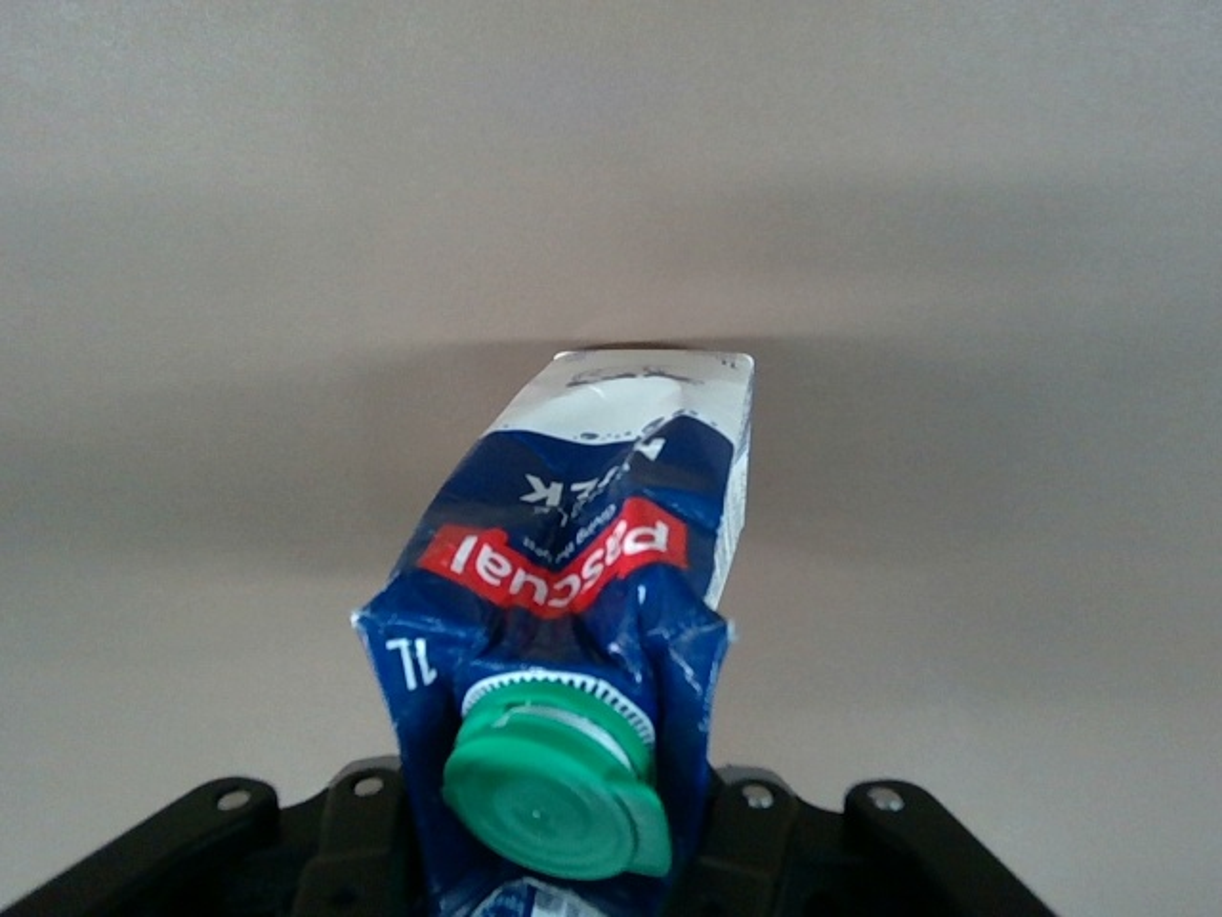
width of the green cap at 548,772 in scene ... 3 cm.
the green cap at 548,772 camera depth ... 10 cm.
